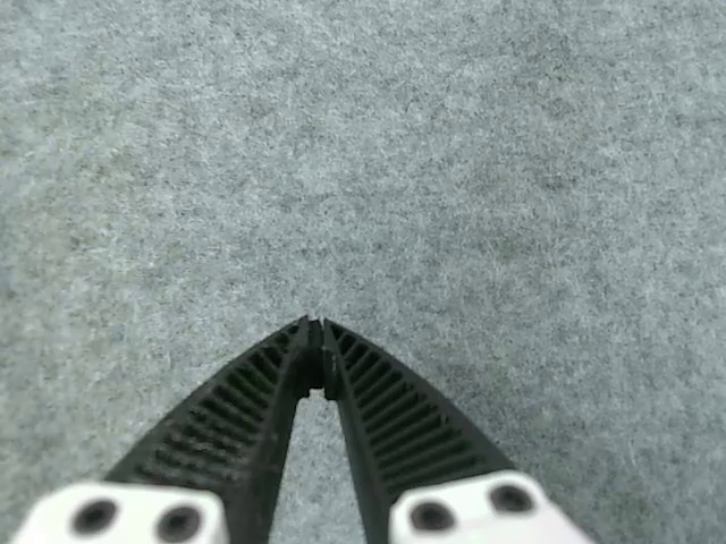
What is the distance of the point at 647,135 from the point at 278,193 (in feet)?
0.432

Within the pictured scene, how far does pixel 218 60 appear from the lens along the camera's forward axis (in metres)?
0.184

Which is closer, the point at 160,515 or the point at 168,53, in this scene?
the point at 160,515

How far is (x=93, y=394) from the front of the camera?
0.524ft

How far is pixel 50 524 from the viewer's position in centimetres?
7.0

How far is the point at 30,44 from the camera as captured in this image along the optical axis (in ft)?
0.597

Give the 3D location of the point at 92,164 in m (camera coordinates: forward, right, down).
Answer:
(0.175, -0.089, -0.034)

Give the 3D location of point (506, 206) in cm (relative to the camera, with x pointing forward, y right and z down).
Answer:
(17.8, 5.1, -2.0)

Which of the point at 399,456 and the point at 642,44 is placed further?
the point at 642,44

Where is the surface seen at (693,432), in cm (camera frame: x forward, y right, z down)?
(16.4, 10.7, 5.3)

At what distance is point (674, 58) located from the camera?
0.189 m

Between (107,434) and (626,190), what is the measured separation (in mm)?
188

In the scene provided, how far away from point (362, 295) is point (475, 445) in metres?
0.085

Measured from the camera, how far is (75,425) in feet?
0.517

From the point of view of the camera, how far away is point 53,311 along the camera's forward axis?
16.4 cm

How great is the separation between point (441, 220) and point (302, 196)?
1.90 inches

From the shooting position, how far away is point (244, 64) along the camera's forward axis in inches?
7.27

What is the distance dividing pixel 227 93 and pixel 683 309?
17.2 cm

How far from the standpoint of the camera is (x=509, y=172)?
0.180m

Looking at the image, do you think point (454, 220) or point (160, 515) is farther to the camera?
point (454, 220)

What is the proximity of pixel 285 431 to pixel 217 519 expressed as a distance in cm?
3.5
